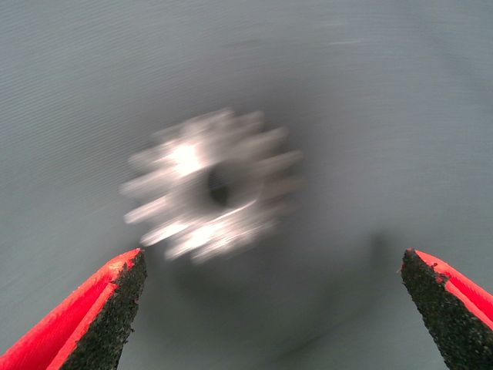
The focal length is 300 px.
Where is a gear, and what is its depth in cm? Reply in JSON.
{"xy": [226, 211], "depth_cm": 10.5}
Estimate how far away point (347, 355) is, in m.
0.139
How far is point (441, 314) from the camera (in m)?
0.079
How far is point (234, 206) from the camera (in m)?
0.105
